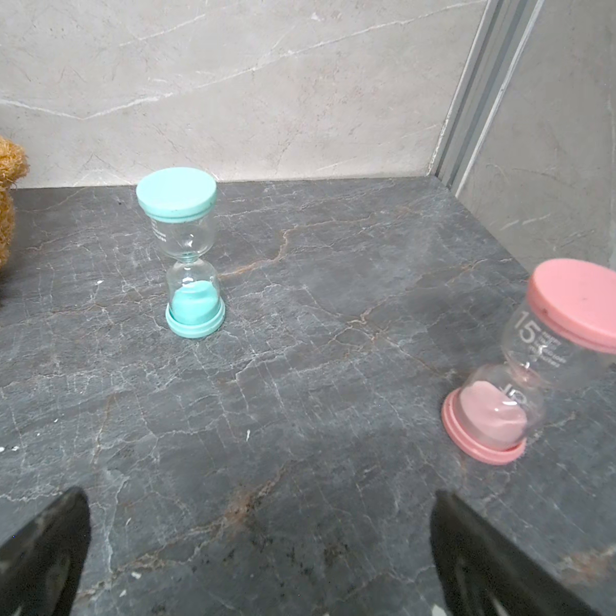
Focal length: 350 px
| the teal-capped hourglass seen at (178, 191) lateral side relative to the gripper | Left. |
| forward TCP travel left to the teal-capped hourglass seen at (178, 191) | 5.3 in. |
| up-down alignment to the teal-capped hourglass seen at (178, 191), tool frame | Up by 2.3 in. |
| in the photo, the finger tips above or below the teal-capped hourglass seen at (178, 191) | Below. |
